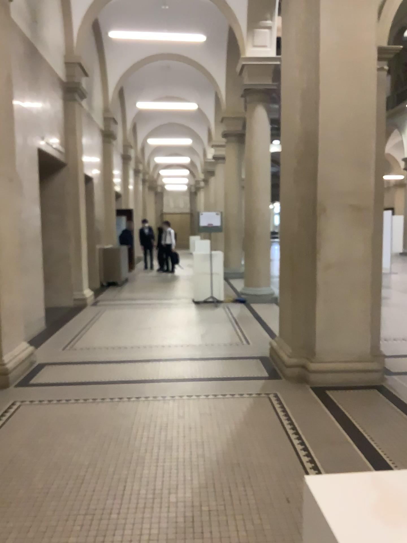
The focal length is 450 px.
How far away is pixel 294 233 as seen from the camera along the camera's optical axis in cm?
459

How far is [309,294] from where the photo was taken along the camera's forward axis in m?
4.56

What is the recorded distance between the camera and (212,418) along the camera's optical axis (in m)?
3.63

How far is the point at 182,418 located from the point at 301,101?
3110mm

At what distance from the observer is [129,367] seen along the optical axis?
484 centimetres

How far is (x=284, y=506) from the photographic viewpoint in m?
2.48

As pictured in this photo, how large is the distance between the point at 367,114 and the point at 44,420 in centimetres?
393

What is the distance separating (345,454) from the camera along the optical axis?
306 cm

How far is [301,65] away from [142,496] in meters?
3.91

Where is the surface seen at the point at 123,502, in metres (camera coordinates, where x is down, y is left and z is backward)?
(1.32, 0.44, -2.53)

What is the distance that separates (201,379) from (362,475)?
362cm

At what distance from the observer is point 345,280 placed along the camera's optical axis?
14.3 ft

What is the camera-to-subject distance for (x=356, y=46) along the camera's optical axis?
419cm

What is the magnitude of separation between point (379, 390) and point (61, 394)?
2.90 meters

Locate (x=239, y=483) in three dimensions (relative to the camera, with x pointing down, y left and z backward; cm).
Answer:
(130, -22, -270)

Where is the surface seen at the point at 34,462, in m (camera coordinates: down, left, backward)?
(1.29, 1.10, -2.98)

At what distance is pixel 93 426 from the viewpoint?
3480 millimetres

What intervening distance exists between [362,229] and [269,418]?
2.00m
